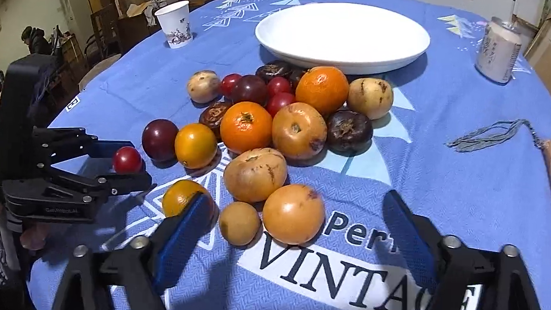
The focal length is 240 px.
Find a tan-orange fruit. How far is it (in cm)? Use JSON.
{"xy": [294, 213], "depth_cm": 13.3}
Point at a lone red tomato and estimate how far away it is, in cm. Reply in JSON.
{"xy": [127, 160], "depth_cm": 17.7}
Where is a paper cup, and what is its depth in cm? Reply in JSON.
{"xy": [176, 23], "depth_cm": 37.5}
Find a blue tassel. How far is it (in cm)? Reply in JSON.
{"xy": [487, 136], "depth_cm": 18.8}
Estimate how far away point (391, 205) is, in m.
0.10
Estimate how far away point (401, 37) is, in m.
0.33
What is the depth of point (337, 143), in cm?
18.9
